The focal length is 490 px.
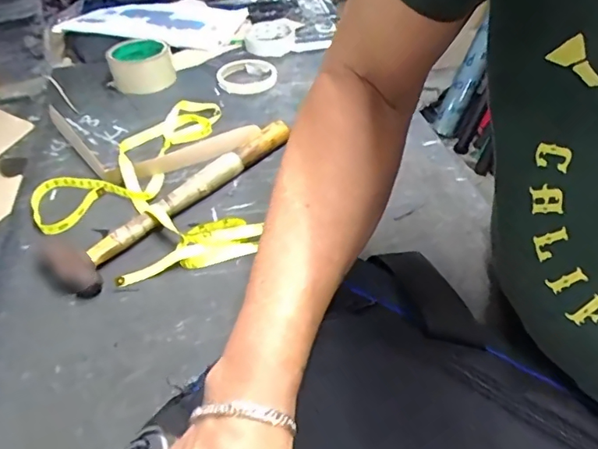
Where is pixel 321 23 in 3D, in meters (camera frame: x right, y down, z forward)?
(0.046, -0.397, 0.977)

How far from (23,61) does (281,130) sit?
0.52 meters

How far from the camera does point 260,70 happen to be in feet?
2.58

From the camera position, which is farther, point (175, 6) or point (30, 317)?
point (175, 6)

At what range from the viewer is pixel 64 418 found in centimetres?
38.2

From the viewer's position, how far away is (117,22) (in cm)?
96.4

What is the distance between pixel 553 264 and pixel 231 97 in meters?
0.54

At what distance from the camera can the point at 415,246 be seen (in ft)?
1.60

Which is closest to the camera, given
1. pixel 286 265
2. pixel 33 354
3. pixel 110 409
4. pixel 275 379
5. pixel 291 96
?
pixel 275 379

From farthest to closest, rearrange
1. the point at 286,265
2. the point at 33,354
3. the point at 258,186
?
the point at 258,186
the point at 33,354
the point at 286,265

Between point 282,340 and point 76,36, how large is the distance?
793 mm

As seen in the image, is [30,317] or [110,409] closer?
[110,409]

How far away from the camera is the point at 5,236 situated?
0.56 meters

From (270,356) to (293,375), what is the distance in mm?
17

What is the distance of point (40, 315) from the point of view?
46.0 centimetres

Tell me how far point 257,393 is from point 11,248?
389 millimetres

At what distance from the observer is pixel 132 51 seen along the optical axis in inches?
30.56

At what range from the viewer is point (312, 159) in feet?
1.07

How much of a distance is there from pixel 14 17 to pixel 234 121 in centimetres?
41.9

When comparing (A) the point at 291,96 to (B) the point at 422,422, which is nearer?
(B) the point at 422,422

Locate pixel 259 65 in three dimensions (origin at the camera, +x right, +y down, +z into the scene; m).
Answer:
(-0.062, -0.253, 0.795)

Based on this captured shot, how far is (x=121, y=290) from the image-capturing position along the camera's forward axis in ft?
1.55

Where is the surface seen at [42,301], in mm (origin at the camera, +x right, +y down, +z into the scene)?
(-236, 71, 474)
